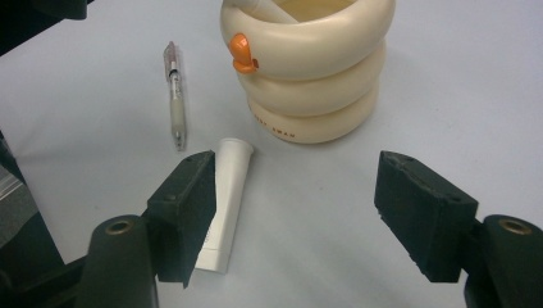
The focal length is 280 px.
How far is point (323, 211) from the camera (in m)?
0.187
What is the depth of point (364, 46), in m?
0.142
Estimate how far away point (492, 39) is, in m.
0.236
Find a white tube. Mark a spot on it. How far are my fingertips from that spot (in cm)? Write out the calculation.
Where the fingertips would meet: pixel (293, 169), depth ≈ 11.2 cm
White tube: pixel (228, 198), depth ≈ 18.3 cm
Ahead = object depth - fingertip depth = 18.3 - 11.2 = 7.1 cm
Right of the fingertips ≈ -3.7 cm
Down from the fingertips ≈ 2.3 cm
Distance = √(ahead² + right² + down²) = √(7.1² + (-3.7)² + 2.3²) = 8.3 cm
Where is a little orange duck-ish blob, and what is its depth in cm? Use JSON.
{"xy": [243, 53], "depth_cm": 14.8}
